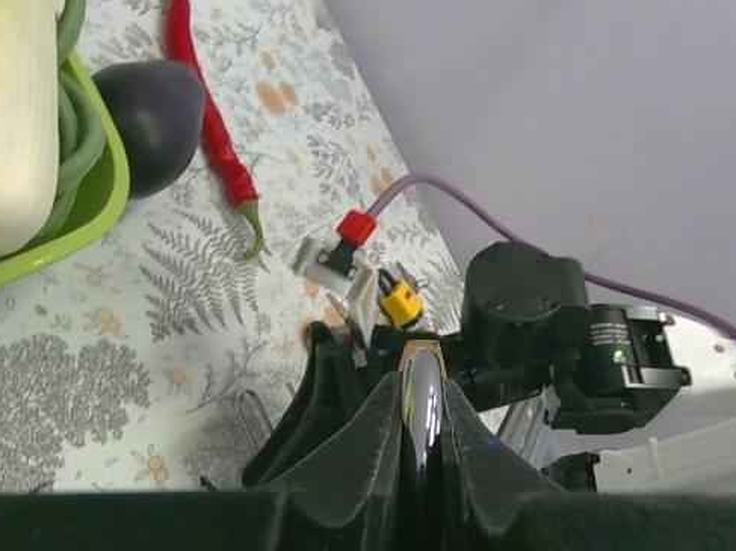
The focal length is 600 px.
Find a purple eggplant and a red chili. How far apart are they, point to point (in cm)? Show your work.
Purple eggplant: at (153, 98), depth ≈ 36.5 cm
Red chili: at (239, 189), depth ≈ 48.4 cm
Difference in the image plane ≈ 3.5 cm
Depth difference = 48.4 - 36.5 = 11.9 cm
Distance = sqrt(difference in the image plane^2 + depth difference^2) = sqrt(3.5^2 + 11.9^2) = 12.4 cm
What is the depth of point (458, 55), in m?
0.80
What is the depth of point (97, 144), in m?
0.29
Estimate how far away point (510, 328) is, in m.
0.32
